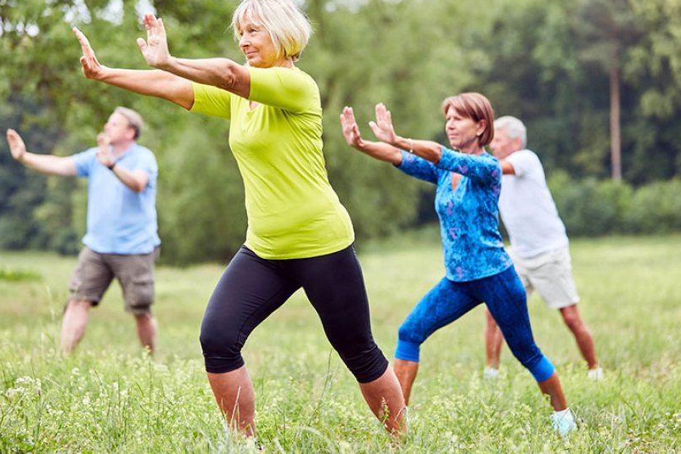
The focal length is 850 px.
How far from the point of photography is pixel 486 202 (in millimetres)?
4886

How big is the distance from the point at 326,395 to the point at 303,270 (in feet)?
4.66

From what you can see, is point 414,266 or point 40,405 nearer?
point 40,405

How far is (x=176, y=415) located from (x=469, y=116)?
2352 mm

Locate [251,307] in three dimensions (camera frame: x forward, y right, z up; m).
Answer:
(3.93, -0.41, -0.38)

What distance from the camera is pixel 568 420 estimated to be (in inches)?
186

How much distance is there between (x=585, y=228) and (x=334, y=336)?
1698 inches

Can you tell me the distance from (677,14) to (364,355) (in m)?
33.8

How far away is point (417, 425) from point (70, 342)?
3.57 metres

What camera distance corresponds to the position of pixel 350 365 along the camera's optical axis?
4062 millimetres

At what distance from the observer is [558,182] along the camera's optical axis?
4742cm

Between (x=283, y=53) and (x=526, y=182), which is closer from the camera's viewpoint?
(x=283, y=53)

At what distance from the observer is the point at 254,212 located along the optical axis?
391 centimetres

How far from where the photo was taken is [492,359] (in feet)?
23.0

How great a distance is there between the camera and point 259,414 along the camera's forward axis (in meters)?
4.14

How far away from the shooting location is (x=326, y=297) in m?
3.88

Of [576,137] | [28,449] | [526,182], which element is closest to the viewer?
[28,449]

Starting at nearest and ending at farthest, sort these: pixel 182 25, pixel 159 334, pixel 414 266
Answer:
1. pixel 159 334
2. pixel 182 25
3. pixel 414 266

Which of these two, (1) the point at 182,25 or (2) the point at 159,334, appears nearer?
(2) the point at 159,334

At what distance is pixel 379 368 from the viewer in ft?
13.4

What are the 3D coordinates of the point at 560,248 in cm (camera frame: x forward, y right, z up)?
(691, 180, -17)

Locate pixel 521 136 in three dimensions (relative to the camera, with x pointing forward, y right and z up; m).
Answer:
(6.98, 1.49, 0.75)

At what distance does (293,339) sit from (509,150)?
340 centimetres
